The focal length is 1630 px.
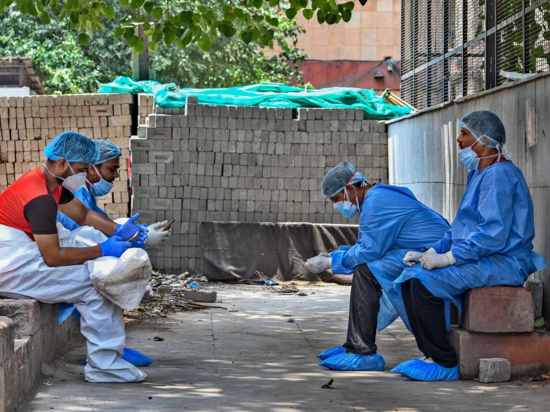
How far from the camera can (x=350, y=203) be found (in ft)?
39.1

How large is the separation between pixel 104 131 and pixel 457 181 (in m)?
8.90

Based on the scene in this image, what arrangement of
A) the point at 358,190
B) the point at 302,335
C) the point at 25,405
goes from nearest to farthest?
the point at 25,405, the point at 358,190, the point at 302,335

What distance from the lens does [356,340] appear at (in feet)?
37.0

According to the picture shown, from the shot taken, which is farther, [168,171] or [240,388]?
[168,171]

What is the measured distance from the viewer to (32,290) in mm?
9597

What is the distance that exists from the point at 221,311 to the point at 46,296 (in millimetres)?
7046

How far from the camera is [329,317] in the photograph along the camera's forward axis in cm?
1611

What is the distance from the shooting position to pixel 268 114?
72.9 feet

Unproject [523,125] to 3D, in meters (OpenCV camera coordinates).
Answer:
(1.79, -0.58, 11.74)

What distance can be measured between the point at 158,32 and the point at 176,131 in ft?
21.3

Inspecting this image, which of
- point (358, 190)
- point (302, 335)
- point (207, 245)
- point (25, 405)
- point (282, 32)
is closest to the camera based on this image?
point (25, 405)

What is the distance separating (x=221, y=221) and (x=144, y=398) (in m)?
12.9

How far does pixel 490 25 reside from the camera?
49.4ft

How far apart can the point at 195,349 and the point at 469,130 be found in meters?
3.05

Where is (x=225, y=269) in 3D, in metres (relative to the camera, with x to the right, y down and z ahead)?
(-0.65, 0.85, 21.83)

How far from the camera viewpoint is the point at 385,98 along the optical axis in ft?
78.8

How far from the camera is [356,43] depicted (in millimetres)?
62322

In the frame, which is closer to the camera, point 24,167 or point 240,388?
point 240,388

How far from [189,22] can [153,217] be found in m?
6.77

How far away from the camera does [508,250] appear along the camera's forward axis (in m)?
10.1

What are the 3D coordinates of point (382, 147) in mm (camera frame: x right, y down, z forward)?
(1489, -807, 22598)

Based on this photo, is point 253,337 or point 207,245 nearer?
point 253,337
